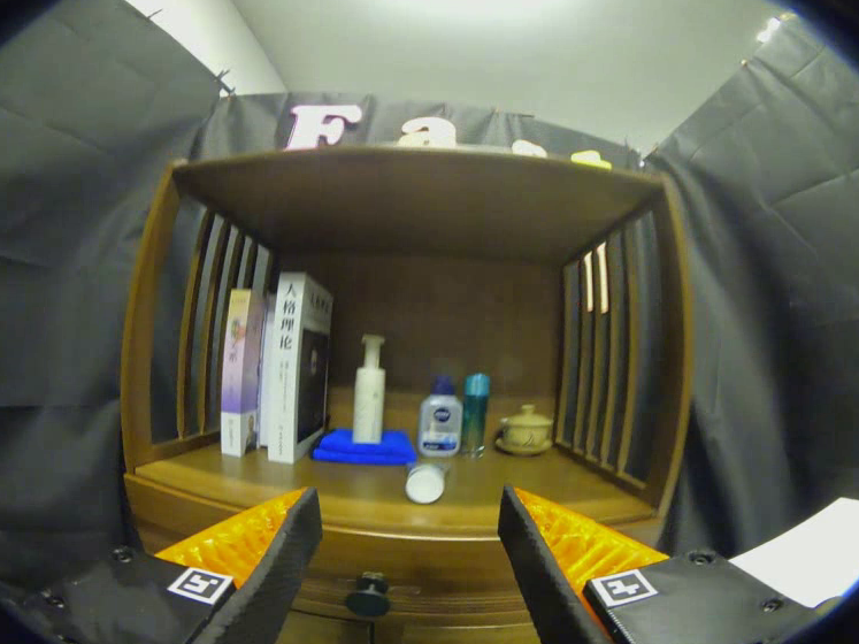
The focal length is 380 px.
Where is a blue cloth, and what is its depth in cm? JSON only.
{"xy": [389, 452], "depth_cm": 47.7}
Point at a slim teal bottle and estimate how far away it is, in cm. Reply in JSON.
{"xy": [475, 385], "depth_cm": 53.9}
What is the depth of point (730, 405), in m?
0.774
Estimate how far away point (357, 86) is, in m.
1.974
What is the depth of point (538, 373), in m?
0.642
